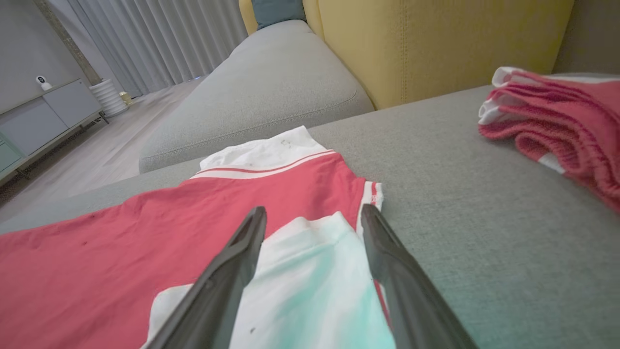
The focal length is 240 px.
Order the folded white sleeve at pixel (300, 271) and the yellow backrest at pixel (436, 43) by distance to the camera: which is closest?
the folded white sleeve
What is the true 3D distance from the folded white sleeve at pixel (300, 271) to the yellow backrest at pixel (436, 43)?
~42 cm
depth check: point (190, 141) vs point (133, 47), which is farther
point (133, 47)
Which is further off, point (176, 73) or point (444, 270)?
point (176, 73)
